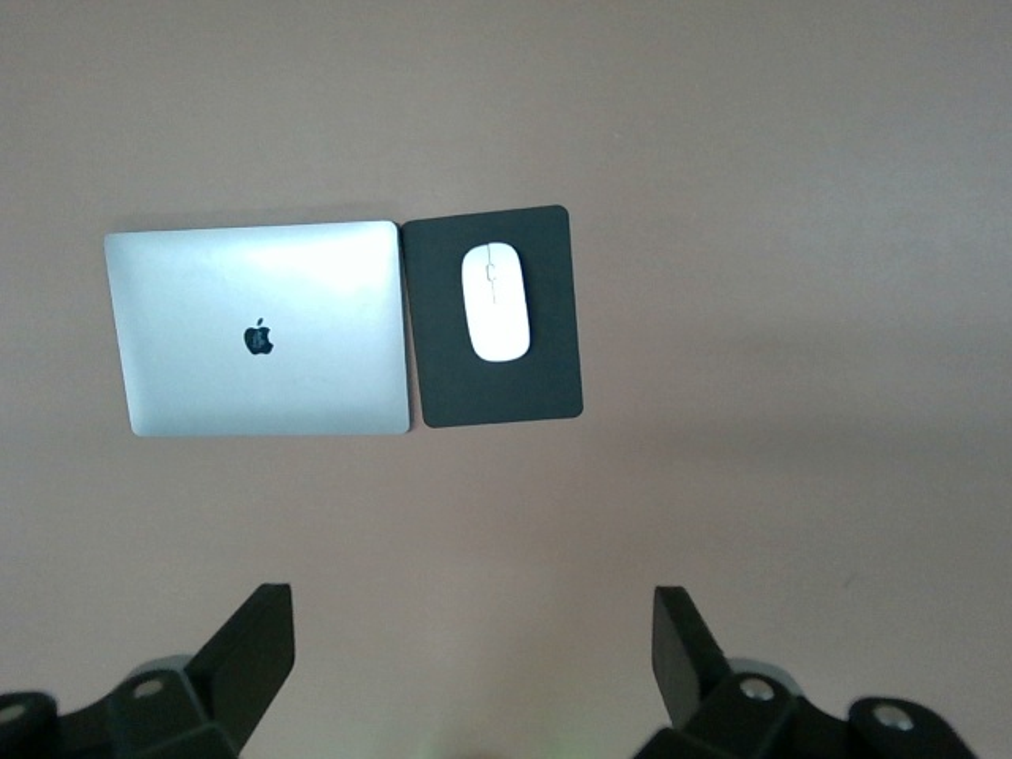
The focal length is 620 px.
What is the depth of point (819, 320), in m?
0.584
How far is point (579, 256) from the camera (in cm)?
58.9
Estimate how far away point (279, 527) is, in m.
0.661
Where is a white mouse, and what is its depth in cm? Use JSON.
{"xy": [490, 269], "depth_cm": 58.4}
